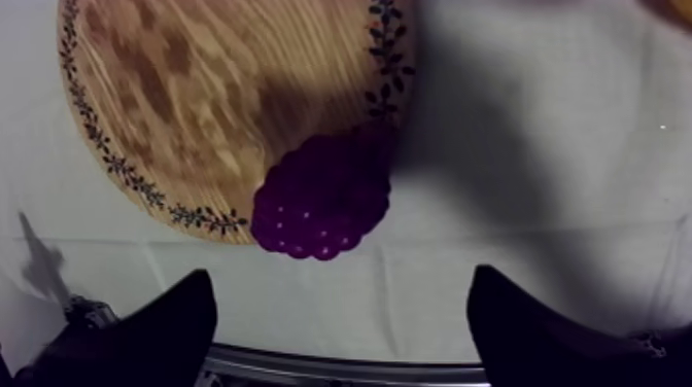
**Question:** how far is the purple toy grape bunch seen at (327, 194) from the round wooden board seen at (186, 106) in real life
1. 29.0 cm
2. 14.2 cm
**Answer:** 2

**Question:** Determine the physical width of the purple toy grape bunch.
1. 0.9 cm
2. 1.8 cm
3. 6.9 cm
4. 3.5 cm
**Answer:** 3

